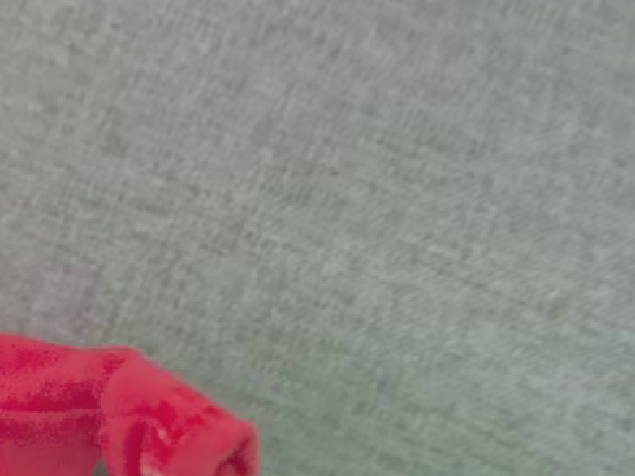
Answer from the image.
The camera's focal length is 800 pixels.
The distance from the camera to point (x=77, y=406) comes out to 99 millimeters.
Measured from the camera, point (x=392, y=140) is 130 millimeters away.
The direct distance between point (x=392, y=140) and point (x=33, y=306) works out to 59 millimeters.
Point (x=33, y=306) has a depth from the camera of 110 millimeters.
Between point (x=77, y=406) and point (x=208, y=325), the distance is 24 millimeters.
The distance of point (x=536, y=302) from point (x=372, y=356) is about 26 millimeters.
